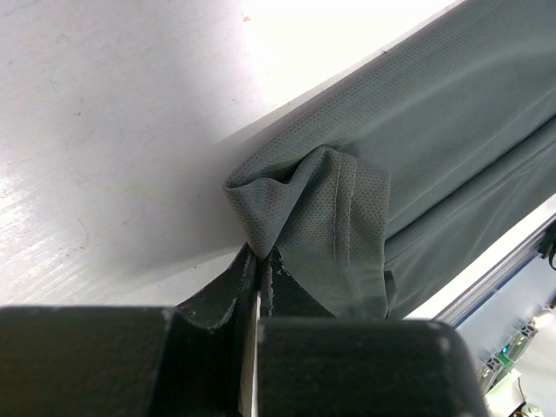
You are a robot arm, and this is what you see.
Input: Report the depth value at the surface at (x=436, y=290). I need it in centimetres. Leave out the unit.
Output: 29.6
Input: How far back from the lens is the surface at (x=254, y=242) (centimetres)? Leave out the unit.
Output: 13.1
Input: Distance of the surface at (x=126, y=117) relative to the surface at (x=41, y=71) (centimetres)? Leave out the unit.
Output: 2.3
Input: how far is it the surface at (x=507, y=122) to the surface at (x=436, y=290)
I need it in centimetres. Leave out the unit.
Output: 15.1
